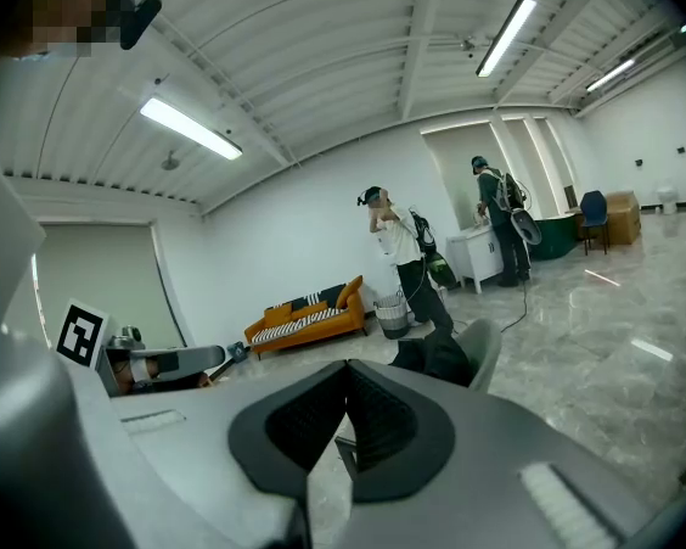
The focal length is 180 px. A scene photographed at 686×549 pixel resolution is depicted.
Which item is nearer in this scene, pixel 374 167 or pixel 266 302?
pixel 374 167

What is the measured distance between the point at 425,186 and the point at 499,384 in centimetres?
262.5

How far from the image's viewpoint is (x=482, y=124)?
2.233m

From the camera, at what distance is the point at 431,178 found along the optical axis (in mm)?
2469

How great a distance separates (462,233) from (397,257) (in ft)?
4.563

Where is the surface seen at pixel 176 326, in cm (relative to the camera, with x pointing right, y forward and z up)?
(-252.2, 220.0, -80.8)

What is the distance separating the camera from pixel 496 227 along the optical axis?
1.844m

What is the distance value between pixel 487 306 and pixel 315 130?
3213 millimetres

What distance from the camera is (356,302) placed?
2.414 meters

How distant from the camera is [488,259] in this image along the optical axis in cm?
202.8

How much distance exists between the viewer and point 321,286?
9.470 ft

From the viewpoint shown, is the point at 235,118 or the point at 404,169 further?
the point at 404,169

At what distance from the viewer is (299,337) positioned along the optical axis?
2.354 m

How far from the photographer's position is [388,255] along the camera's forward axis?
250.7 cm

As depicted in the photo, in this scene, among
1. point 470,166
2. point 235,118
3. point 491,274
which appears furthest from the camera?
point 470,166

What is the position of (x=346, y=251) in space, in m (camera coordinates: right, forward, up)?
(0.045, 2.771, 0.351)

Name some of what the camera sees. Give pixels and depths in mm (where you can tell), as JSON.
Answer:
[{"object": "chair", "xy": [488, 340], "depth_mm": 362}, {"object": "bag", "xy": [436, 358]}]

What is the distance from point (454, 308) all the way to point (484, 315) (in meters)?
0.452
